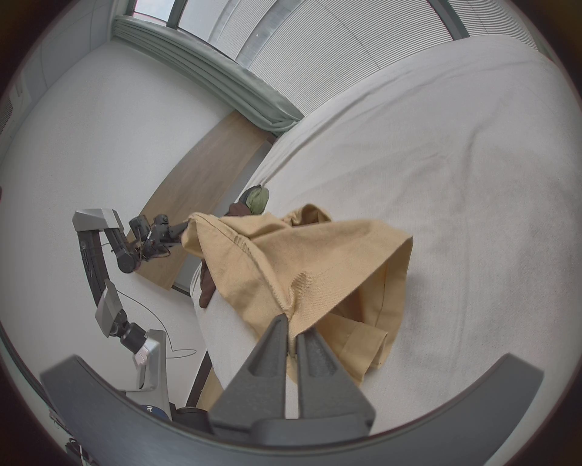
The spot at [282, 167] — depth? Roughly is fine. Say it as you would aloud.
Twenty-five inches
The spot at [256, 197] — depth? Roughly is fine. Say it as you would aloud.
Twenty-two inches
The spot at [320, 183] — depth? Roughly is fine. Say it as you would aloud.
Thirteen inches
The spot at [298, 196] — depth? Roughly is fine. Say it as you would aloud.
Fifteen inches
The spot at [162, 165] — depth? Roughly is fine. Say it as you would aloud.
Thirty-three inches
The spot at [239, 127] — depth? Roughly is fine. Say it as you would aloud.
Forty-four inches
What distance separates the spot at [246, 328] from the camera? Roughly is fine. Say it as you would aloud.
Ten inches
